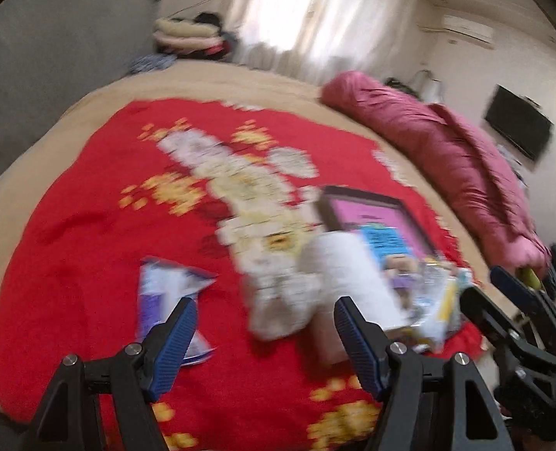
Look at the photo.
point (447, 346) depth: 24.8 cm
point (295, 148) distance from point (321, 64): 262.6 cm
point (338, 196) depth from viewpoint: 43.0 cm
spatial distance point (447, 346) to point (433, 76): 359.3 cm
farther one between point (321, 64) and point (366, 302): point (321, 64)
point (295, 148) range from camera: 56.7 cm
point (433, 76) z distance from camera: 227.5 cm
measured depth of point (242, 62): 226.9 cm
